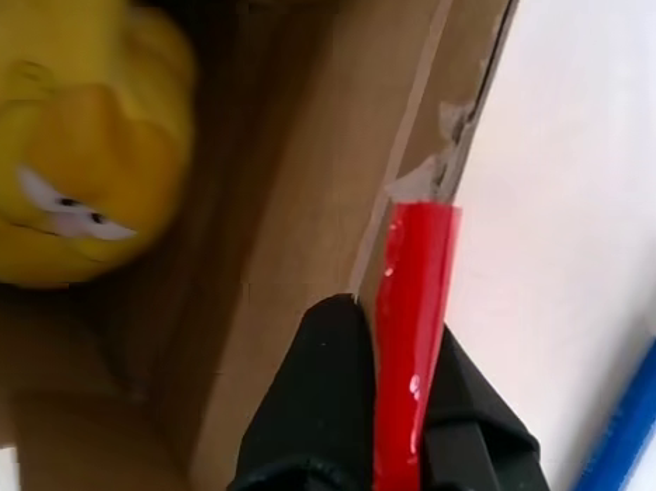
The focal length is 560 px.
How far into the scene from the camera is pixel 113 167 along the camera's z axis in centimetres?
12.5

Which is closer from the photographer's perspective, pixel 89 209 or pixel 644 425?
pixel 89 209

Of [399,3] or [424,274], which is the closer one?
[424,274]

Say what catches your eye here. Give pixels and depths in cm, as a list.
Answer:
- red tape (412, 305): 6.3 cm

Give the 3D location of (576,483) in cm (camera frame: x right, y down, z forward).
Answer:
(9.9, 9.5, 21.3)

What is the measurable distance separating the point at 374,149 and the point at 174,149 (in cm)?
5.5

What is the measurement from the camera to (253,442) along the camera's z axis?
0.06 meters

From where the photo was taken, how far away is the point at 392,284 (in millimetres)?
65

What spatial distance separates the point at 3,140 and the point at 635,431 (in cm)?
22.3

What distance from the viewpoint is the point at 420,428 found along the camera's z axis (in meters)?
0.06

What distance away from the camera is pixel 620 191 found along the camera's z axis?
0.21 metres

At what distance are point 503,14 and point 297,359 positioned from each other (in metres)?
0.06

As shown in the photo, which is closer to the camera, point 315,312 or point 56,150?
point 315,312

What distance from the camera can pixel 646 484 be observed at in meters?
0.22

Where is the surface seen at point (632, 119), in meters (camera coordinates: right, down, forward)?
(0.118, -0.049, 0.212)

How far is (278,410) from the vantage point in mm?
62

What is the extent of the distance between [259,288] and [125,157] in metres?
0.04

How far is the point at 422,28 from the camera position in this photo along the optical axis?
104mm
